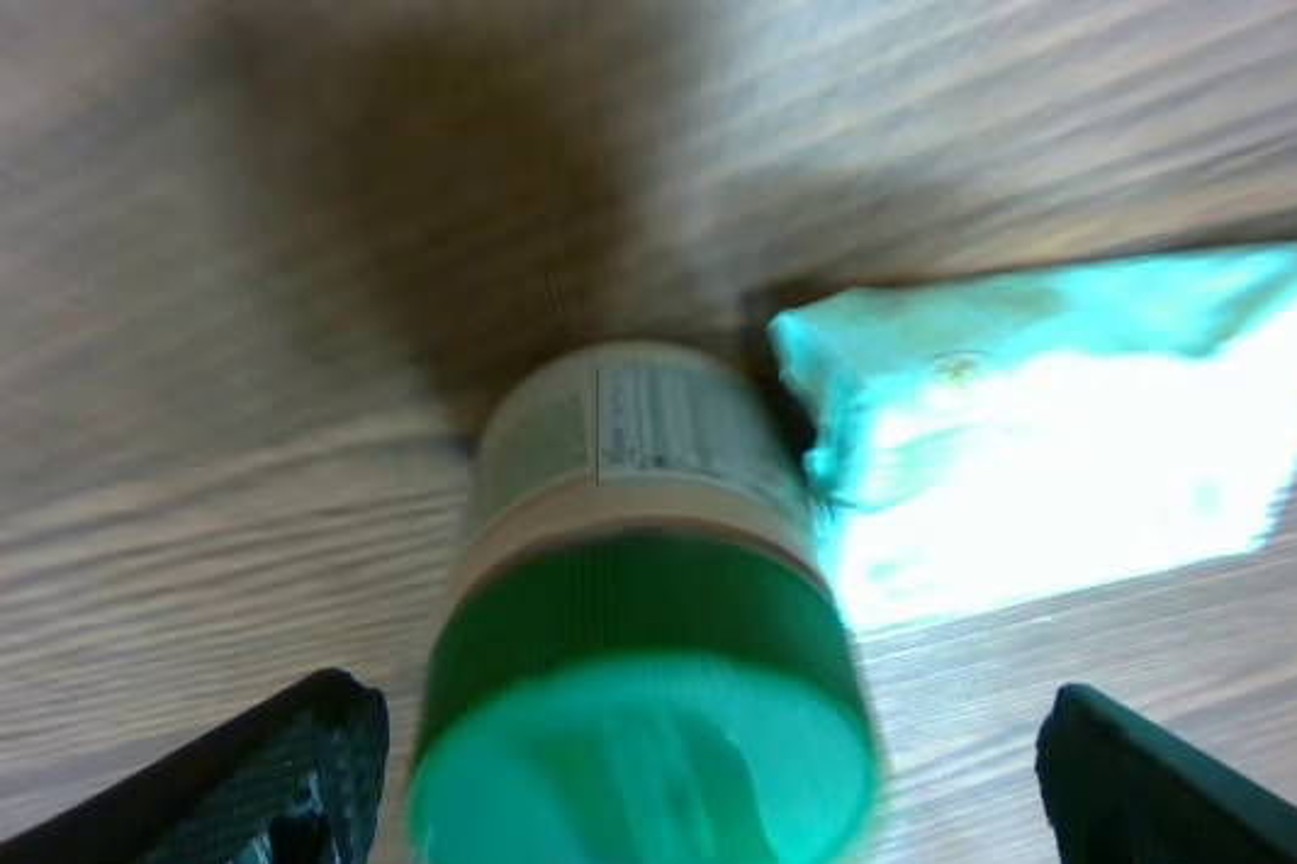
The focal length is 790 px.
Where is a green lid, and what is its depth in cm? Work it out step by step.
Location: (648, 738)
Edges: (425, 706), (863, 702)
Apparent span = sqrt((863 - 425)^2 + (706 - 702)^2) = 438 px
Actual span: about 5.7 cm
Distance from the camera = focal length * actual span / apparent span = 790 * 5.7 / 438 = 10.3 cm
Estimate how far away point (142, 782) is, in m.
0.065
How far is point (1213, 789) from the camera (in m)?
0.068
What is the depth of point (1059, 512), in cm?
16.5
